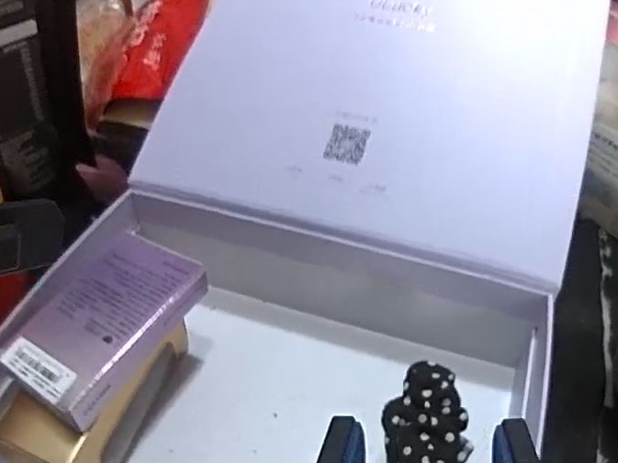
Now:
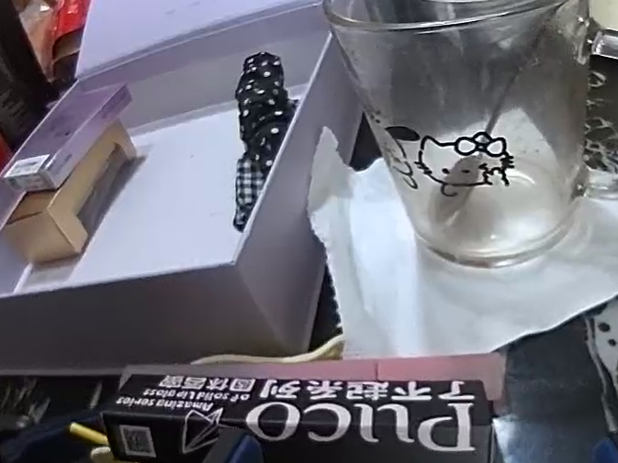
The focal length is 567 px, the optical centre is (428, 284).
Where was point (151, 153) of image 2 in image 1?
[210, 356]
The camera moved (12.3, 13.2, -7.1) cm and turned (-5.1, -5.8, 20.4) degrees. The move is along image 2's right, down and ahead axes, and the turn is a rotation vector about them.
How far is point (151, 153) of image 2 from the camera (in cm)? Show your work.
Match in image 1: (210, 356)
Lens distortion: too large to triangulate
Depth by eye ~ 34.1 cm
